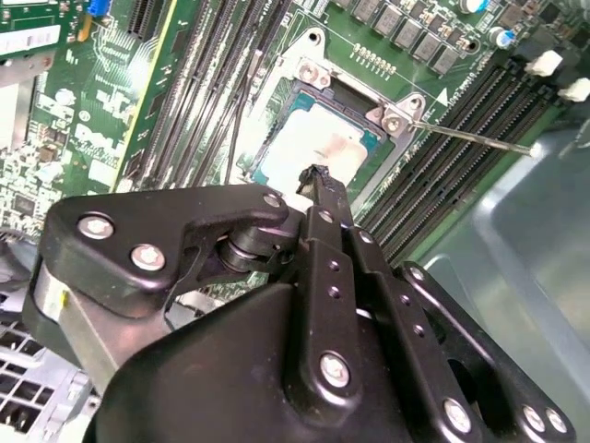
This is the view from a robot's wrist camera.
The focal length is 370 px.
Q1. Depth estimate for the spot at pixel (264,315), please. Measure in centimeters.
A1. 7.8 cm

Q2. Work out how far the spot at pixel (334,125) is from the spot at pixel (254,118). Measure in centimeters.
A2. 3.9 cm

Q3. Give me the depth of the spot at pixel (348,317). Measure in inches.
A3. 3.1 in

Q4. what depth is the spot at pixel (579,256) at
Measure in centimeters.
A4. 14.0 cm

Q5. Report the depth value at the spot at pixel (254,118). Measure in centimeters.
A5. 18.0 cm

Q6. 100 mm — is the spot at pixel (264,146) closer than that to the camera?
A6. no

